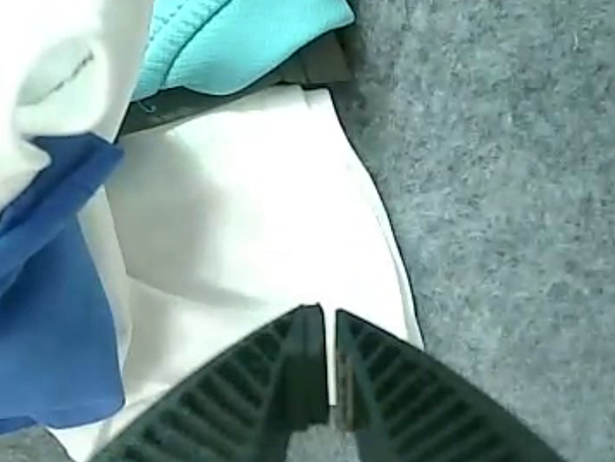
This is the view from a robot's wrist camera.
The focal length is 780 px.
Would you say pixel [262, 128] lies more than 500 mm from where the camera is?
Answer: No.
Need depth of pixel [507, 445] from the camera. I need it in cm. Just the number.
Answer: 9.2
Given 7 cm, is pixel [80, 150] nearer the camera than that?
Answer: No.
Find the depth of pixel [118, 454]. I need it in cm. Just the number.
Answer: 9.5
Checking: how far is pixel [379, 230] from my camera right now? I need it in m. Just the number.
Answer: 0.230
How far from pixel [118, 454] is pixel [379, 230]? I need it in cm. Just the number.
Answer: 14.4
